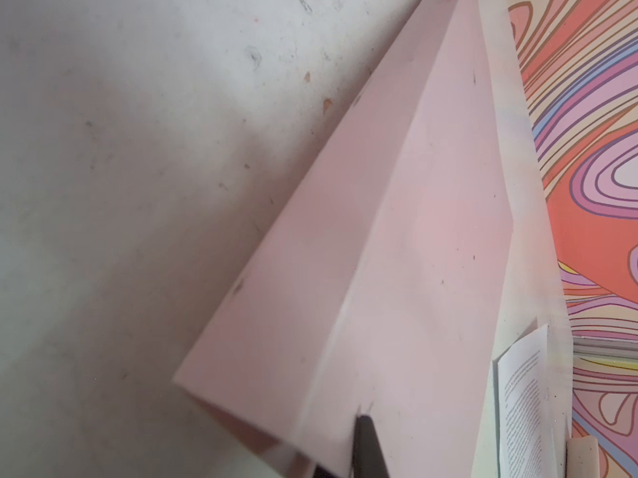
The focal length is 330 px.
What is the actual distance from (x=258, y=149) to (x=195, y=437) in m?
0.079

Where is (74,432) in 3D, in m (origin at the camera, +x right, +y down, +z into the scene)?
(-0.050, 0.037, 0.069)

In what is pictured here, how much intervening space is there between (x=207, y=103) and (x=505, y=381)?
333 mm

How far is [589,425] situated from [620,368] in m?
0.151

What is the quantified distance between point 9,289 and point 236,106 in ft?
0.224

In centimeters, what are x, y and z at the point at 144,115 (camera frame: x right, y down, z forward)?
(-4.2, -2.8, 8.4)

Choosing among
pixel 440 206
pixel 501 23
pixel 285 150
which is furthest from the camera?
pixel 501 23

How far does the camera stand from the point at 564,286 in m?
0.684

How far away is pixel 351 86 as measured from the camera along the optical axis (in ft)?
0.475

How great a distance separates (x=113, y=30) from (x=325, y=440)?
11.0 cm

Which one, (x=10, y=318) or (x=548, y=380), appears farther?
(x=548, y=380)

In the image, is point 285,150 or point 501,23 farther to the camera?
point 501,23

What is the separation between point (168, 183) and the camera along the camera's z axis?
87 millimetres

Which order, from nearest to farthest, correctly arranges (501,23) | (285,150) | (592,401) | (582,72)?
(285,150) < (501,23) < (582,72) < (592,401)

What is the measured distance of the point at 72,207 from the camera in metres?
0.072

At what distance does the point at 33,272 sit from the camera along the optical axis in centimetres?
6.7

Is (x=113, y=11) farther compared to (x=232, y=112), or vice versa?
(x=232, y=112)

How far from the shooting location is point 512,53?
1.345 feet

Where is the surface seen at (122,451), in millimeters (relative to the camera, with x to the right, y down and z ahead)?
(-43, 44, 74)

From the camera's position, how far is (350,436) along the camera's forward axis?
0.085 m

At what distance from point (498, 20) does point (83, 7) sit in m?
0.418

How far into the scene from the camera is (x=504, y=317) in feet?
1.010

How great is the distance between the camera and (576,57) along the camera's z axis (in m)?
0.435
